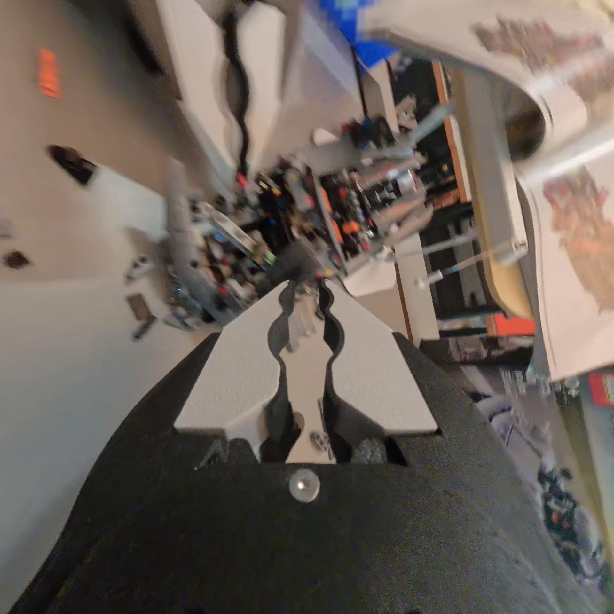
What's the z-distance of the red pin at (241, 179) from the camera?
About 190 millimetres.
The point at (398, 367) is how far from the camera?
About 81 millimetres.
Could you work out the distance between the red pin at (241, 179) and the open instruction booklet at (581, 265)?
About 315 millimetres.
